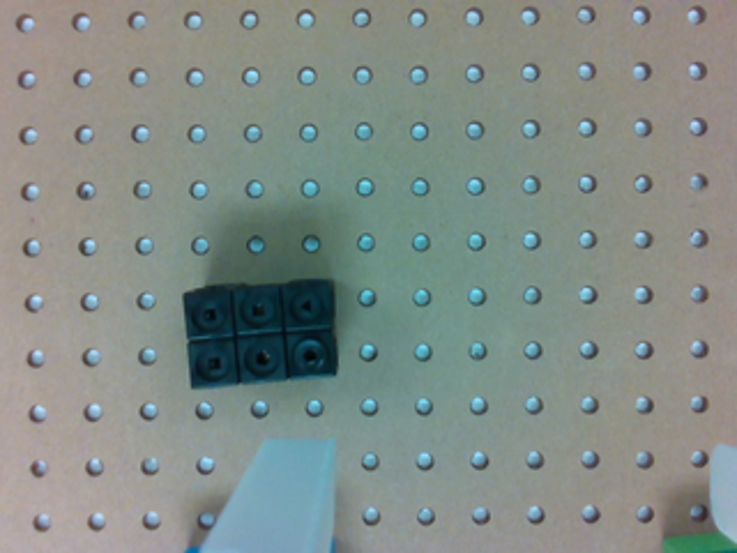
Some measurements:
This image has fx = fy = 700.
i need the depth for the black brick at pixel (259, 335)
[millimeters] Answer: about 288 millimetres
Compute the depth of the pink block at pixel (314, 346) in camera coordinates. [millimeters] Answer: No pink block in view, so I can't say.
